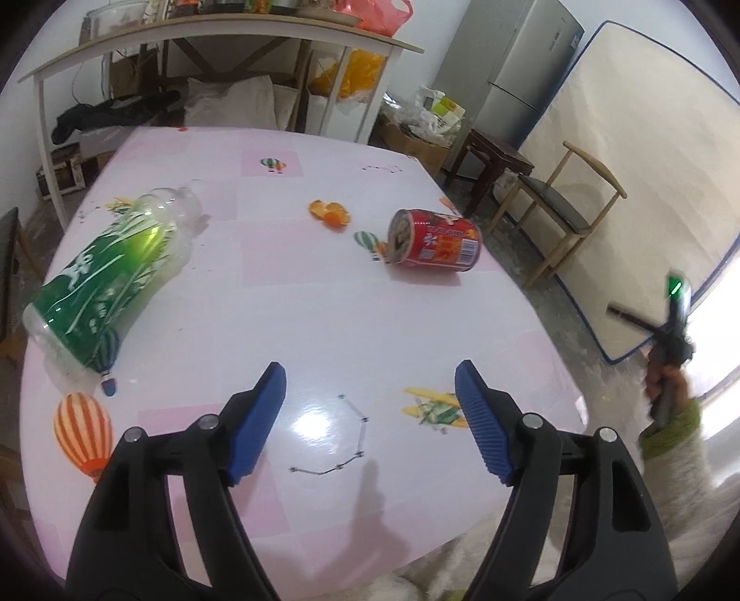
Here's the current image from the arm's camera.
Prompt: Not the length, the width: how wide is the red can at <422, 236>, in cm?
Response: 5.6cm

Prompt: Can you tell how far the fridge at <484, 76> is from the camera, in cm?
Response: 128.2cm

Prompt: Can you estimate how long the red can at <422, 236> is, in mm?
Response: 105mm

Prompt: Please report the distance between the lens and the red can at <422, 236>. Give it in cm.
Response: 27.1cm

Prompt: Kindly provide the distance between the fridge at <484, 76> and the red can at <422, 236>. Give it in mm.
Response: 1782mm

